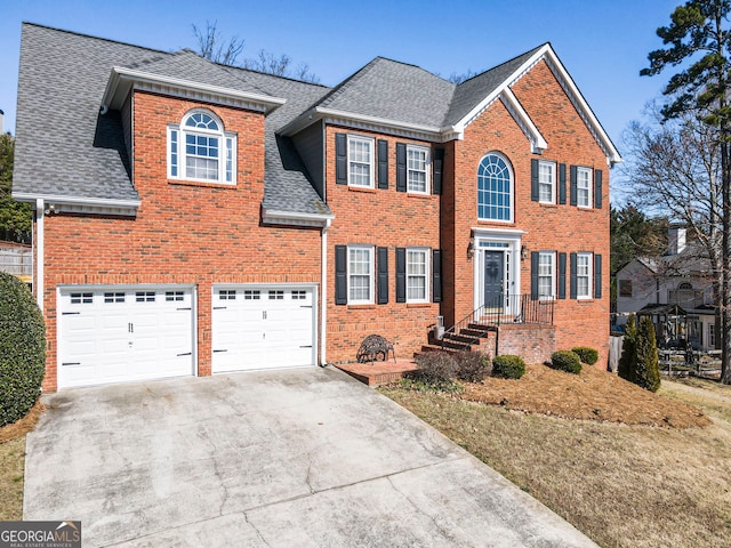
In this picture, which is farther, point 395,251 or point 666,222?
point 666,222

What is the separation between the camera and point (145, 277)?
1146cm

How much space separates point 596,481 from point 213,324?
29.8ft

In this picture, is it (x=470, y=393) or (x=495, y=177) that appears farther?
(x=495, y=177)

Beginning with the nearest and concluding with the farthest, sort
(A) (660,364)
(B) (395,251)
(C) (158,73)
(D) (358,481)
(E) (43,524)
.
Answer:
1. (E) (43,524)
2. (D) (358,481)
3. (C) (158,73)
4. (B) (395,251)
5. (A) (660,364)

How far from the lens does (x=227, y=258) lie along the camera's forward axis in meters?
12.4

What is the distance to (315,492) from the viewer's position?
7.04 m

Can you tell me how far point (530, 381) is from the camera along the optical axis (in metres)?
13.6

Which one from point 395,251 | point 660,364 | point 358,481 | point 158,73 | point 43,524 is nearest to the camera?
point 43,524

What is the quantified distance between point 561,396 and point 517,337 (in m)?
2.64

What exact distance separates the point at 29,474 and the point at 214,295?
588 centimetres

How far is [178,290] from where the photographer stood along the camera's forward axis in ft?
39.5

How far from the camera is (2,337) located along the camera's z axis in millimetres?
8492

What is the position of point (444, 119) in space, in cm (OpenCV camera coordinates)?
(269, -525, 1650)

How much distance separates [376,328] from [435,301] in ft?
7.86

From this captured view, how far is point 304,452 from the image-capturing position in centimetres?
825

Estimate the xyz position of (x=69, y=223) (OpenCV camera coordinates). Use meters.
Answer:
(-6.53, -1.12, 10.73)

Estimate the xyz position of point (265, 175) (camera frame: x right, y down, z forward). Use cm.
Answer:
(-292, -289, 1423)

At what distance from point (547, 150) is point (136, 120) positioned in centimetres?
1347

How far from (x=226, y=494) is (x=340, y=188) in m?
9.36

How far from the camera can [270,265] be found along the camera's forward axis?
13.0 meters

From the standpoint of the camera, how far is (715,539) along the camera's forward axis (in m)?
6.90

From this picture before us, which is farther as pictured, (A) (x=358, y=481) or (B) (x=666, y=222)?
(B) (x=666, y=222)
